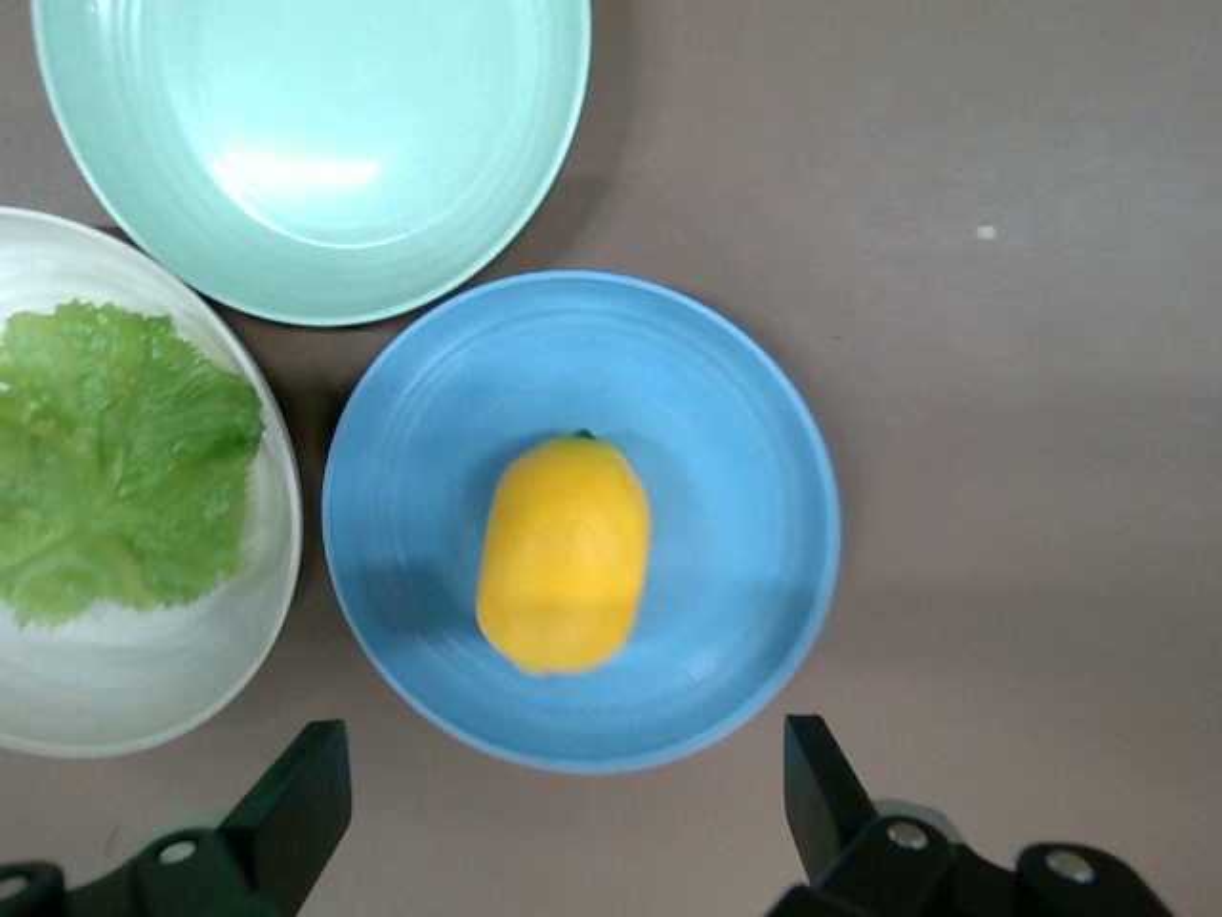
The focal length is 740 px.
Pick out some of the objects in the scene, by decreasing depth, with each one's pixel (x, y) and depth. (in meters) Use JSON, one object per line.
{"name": "white plate", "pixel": [109, 681], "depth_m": 0.324}
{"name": "green lettuce leaf", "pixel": [126, 453], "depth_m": 0.294}
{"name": "blue plate", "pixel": [736, 469], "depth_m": 0.287}
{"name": "mint green plate", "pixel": [298, 161], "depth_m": 0.280}
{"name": "yellow lemon", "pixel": [566, 547], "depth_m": 0.247}

